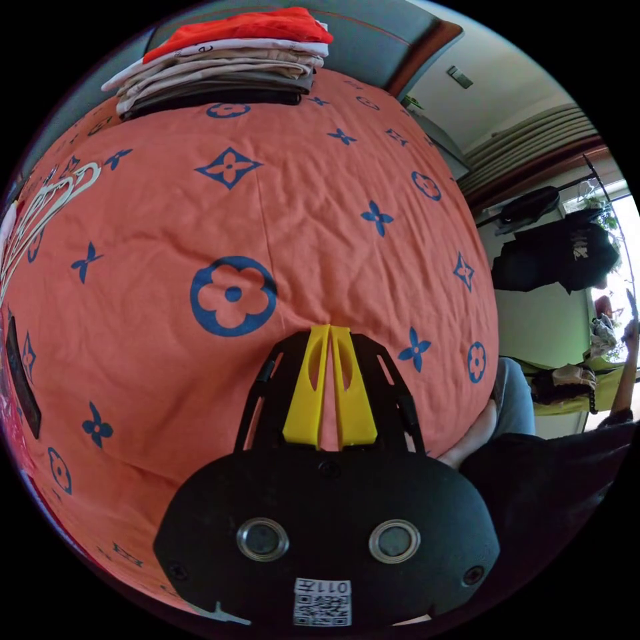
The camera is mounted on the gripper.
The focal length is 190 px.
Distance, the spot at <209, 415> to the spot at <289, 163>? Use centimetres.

27.6

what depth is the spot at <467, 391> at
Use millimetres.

242

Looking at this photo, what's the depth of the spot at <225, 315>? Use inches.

5.4

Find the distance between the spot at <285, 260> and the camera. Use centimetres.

15.9

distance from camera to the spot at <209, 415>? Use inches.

4.8

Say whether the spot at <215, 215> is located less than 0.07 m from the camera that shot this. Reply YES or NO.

NO

